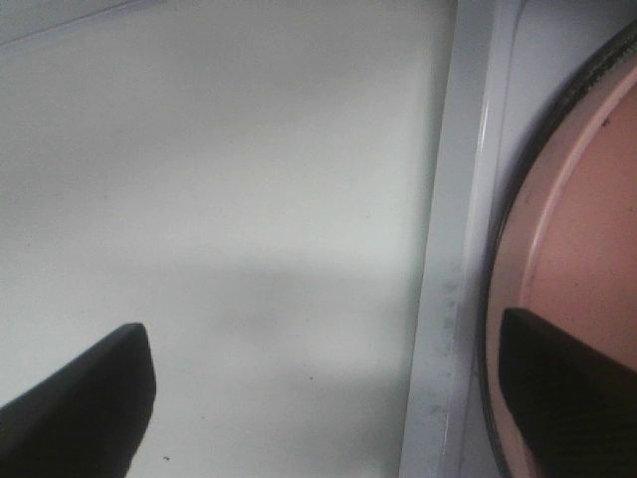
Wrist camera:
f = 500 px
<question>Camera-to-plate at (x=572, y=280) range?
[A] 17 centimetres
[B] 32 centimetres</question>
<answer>A</answer>
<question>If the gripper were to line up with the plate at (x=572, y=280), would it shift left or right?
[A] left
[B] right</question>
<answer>B</answer>
